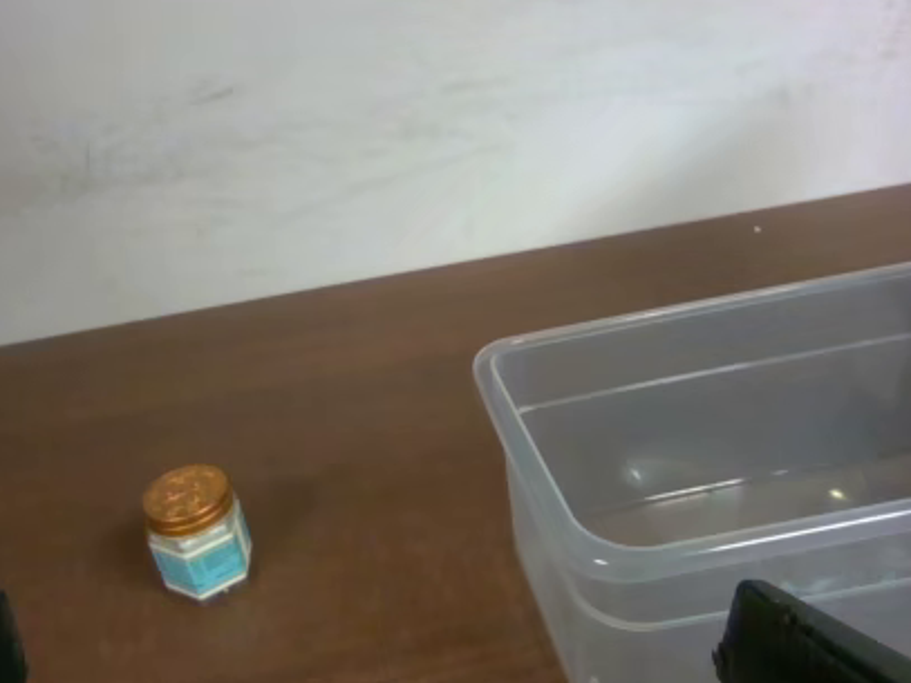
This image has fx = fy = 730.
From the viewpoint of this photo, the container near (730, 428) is 33 cm away.
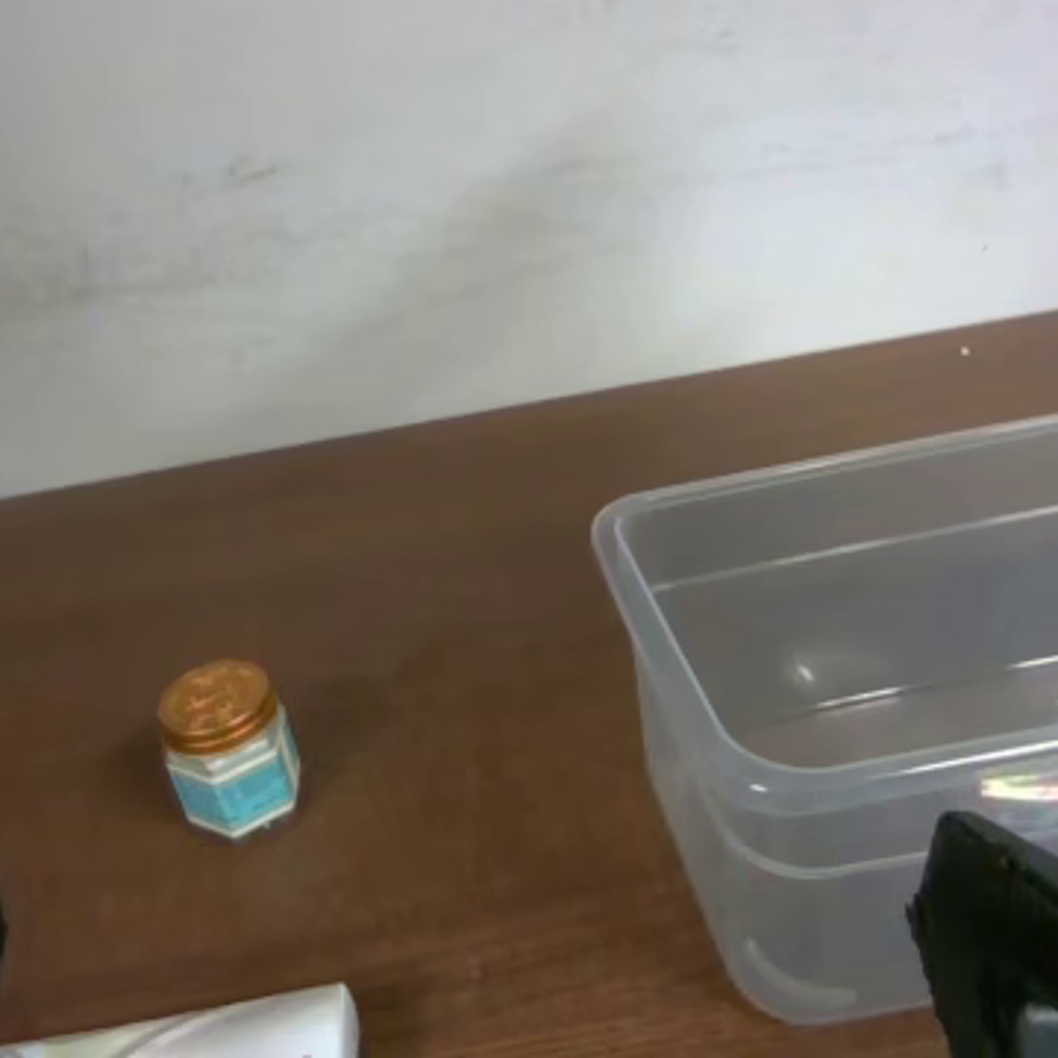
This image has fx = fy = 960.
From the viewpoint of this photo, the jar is 32 cm away.
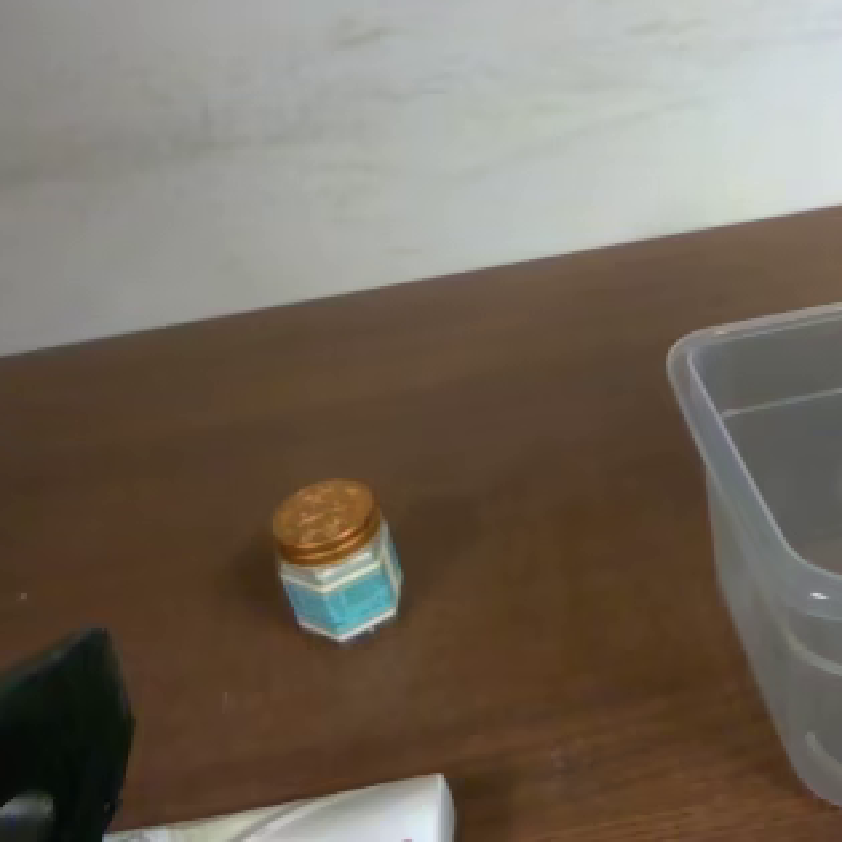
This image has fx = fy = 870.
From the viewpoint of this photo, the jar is 32 cm away.
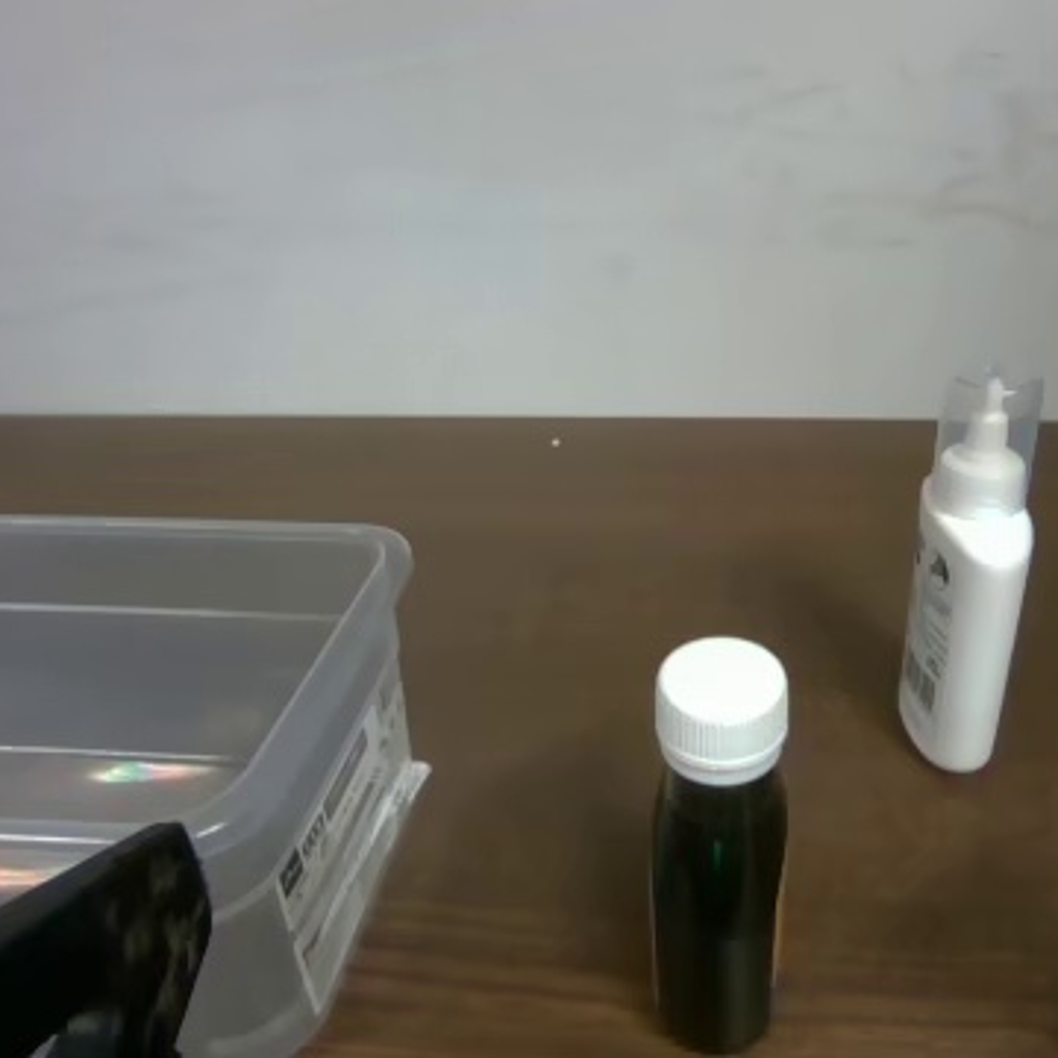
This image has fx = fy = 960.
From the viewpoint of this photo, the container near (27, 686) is 35 cm away.
